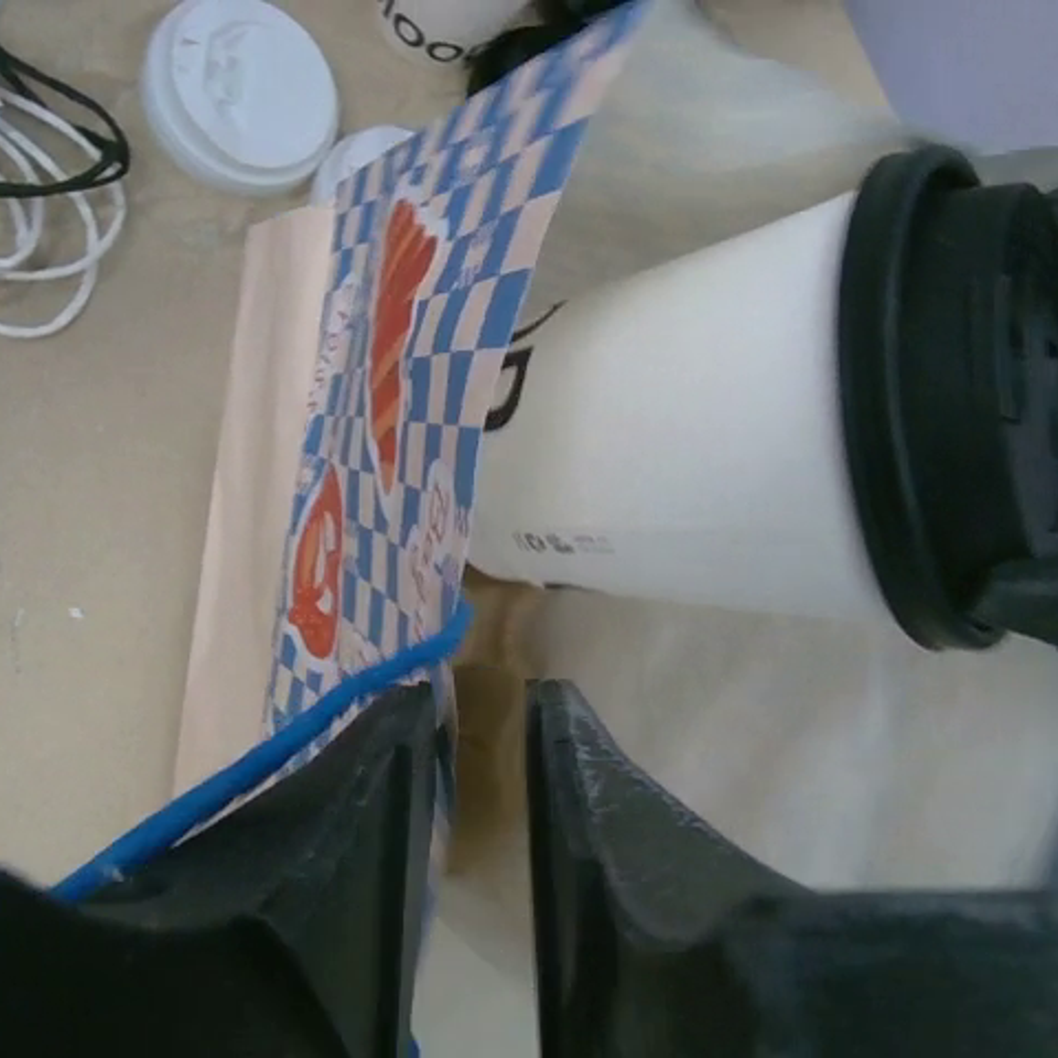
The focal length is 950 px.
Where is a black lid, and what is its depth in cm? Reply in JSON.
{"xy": [981, 430], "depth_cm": 13.7}
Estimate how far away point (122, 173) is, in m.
0.408
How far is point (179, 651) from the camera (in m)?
0.426
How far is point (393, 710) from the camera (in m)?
0.125
